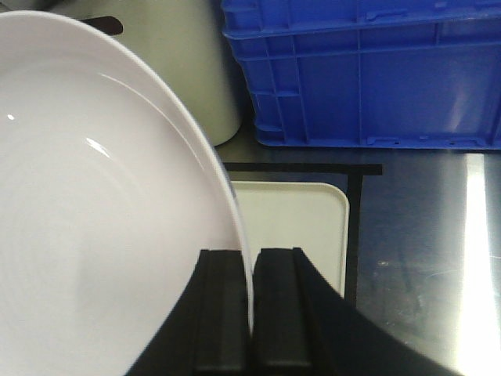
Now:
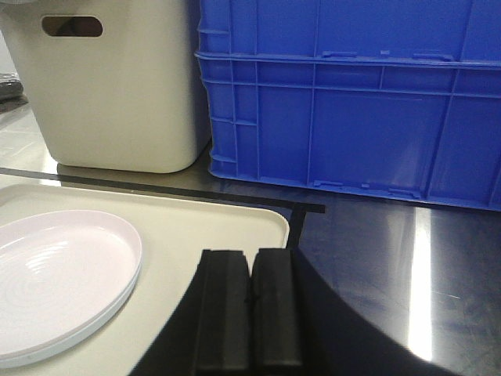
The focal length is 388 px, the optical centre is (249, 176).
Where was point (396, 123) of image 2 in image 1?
[456, 75]
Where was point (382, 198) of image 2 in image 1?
[443, 149]
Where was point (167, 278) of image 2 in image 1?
hidden
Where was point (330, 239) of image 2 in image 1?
[392, 207]
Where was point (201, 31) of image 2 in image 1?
[226, 10]
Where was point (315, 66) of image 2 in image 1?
[358, 31]
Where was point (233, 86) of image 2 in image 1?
[270, 61]
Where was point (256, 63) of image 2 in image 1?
[292, 37]
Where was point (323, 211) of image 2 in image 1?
[381, 173]
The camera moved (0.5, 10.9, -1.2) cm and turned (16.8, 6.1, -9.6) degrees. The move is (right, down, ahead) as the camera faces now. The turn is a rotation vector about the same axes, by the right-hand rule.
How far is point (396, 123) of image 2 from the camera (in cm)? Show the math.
Same point in image 1: (456, 75)
Lens distortion: small
Without the rotation = (456, 75) rotated by (-16.8, -6.1, 9.6) degrees = (406, 223)
Parallax in y = 223 - 123 = 100 px
Pixels from centre = 223 - 176 = 47 px
Depth = (focal length * move down - pixels from centre * move ahead) / parallax = (388 * 10.9 - 47 * (-1.2)) / 100 = (4229.2 - (-56.4)) / 100 = 4285.6 / 100 = 42.9 cm
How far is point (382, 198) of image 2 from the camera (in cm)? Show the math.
Same point in image 1: (443, 149)
Lens distortion: small
Without the rotation = (443, 149) rotated by (-16.8, -6.1, 9.6) degrees = (392, 292)
Parallax in y = 292 - 198 = 94 px
Pixels from centre = 292 - 176 = 116 px
Depth = (focal length * move down - pixels from centre * move ahead) / parallax = (388 * 10.9 - 116 * (-1.2)) / 94 = (4229.2 - (-139.2)) / 94 = 4368.4 / 94 = 46.5 cm
